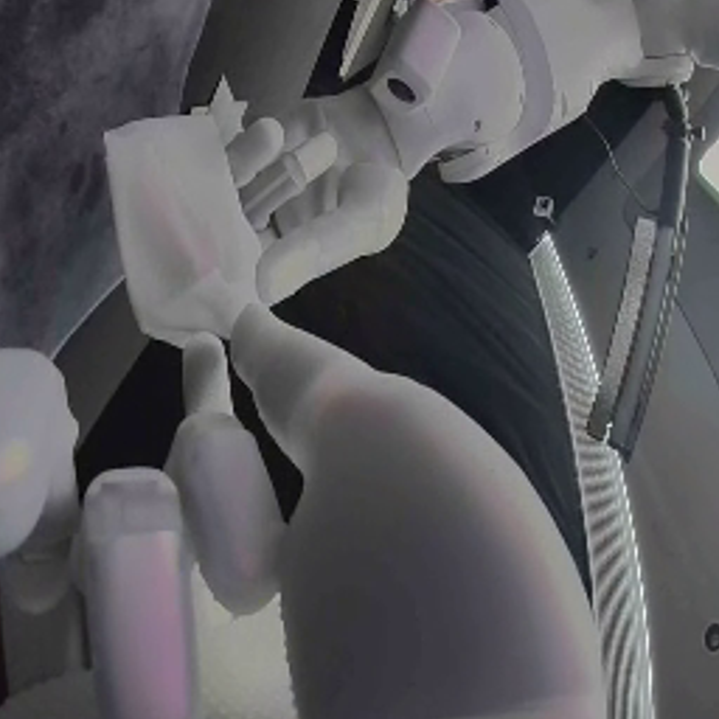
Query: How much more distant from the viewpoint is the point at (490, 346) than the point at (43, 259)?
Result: about 1.53 metres
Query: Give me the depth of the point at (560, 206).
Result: about 2.50 metres
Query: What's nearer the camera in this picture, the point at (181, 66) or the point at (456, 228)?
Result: the point at (181, 66)
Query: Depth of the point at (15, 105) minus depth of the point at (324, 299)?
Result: about -1.20 metres
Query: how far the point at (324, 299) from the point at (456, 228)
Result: about 1.15 metres
